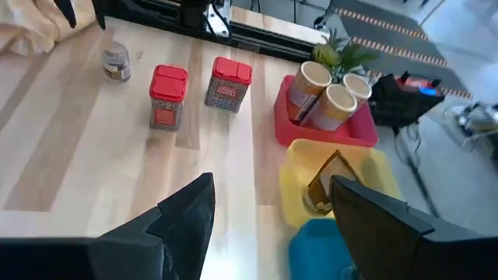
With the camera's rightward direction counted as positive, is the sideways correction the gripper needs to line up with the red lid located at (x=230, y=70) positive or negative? negative
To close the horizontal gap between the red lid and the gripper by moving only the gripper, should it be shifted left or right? left
